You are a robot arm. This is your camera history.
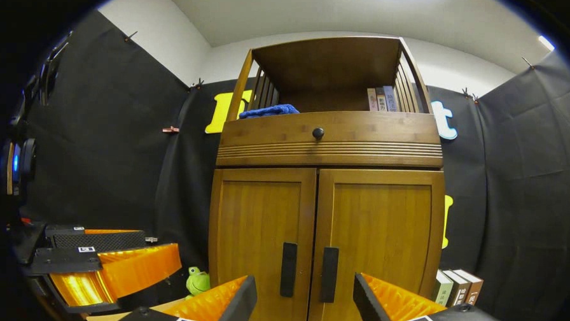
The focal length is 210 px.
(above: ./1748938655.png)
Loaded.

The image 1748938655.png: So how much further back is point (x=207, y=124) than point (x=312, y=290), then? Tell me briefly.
The distance from the camera to point (x=207, y=124) exceeds that to point (x=312, y=290) by 73.7 cm.

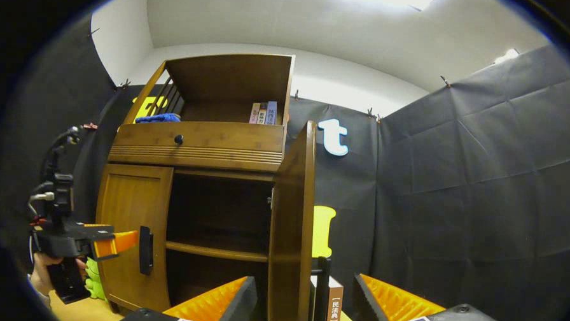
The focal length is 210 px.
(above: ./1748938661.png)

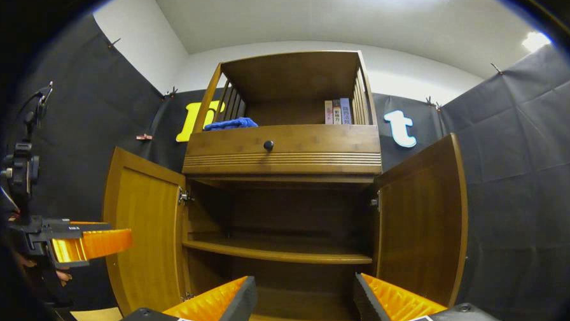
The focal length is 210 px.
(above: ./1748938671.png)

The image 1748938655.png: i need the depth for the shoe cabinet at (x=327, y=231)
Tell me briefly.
In camera coordinates, the shoe cabinet at (x=327, y=231) has a depth of 38.4 cm.

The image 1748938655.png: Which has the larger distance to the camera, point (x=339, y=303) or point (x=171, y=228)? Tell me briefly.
Between point (x=339, y=303) and point (x=171, y=228), the greater distance from the camera belongs to point (x=171, y=228).

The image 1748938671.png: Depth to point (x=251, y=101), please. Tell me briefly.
Looking through the camera, point (x=251, y=101) is about 106.1 cm away.

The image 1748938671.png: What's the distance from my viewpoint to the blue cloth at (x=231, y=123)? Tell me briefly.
The blue cloth at (x=231, y=123) has a depth from the camera of 63.4 cm.

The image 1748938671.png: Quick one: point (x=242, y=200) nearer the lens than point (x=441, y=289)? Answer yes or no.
no

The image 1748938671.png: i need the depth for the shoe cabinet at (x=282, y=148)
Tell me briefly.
The shoe cabinet at (x=282, y=148) is at a depth of 52.7 cm.

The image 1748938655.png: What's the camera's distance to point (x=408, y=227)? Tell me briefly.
Point (x=408, y=227) lies at roughly 33.3 cm from the camera.

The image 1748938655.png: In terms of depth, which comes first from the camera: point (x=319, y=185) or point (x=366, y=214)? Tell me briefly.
Point (x=319, y=185) and point (x=366, y=214) differ in depth, and the closer of them is point (x=366, y=214).

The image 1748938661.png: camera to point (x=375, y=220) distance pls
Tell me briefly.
The camera is separated from point (x=375, y=220) by 107.8 cm.

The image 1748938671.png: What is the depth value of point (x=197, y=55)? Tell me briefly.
Measured from the camera, point (x=197, y=55) is 196.7 cm away.

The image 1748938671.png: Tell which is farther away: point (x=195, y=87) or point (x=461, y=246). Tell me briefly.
Depth comparison of point (x=195, y=87) and point (x=461, y=246): the farther is point (x=195, y=87).

